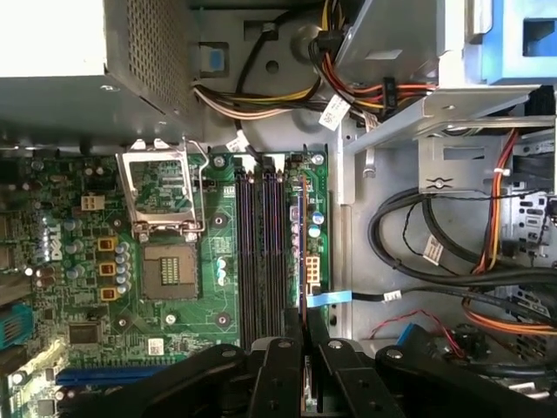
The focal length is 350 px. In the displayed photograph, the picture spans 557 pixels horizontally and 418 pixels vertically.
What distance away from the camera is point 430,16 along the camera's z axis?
0.488 ft

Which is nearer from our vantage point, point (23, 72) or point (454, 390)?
point (454, 390)

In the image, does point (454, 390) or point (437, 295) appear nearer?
point (454, 390)

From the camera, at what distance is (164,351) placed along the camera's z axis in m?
0.259

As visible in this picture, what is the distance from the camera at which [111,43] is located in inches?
4.39

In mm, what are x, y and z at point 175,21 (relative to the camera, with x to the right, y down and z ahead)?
(-58, -107, 191)

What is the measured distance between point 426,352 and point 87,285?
24.3cm

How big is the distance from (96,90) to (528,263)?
30.0 centimetres

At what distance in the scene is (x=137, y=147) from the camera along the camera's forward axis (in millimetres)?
223

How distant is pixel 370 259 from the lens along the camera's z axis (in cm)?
27.4

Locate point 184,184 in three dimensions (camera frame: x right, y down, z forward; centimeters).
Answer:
(-6.5, -2.0, 23.5)

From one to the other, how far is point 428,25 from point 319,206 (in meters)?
0.133

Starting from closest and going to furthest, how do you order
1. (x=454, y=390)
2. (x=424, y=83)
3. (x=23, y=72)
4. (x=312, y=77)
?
(x=454, y=390) < (x=23, y=72) < (x=424, y=83) < (x=312, y=77)

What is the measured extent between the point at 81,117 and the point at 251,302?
6.32 inches

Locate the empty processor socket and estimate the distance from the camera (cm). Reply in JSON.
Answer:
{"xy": [170, 271], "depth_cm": 25.4}

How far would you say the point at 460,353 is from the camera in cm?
23.0

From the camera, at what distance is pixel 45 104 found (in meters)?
0.141

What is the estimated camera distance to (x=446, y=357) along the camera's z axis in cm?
22.5
